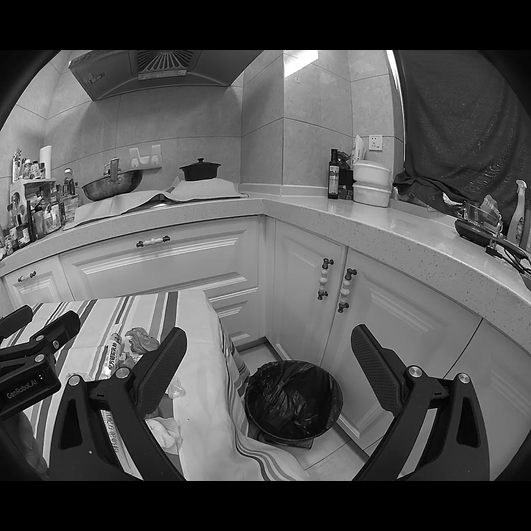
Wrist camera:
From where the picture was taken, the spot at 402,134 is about 68.3 cm away.
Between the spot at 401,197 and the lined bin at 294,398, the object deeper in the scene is the spot at 401,197.
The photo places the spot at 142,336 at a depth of 30.5 cm.
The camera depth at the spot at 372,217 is 43.1 cm.
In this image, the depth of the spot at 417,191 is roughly 62.5 cm.
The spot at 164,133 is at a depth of 84.8 cm.
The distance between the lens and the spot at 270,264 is 82.1 cm.
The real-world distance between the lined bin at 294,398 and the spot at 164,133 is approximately 140.5 cm.
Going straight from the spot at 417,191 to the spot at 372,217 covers 46.6 cm.
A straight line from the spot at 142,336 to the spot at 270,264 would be 58.8 cm long.
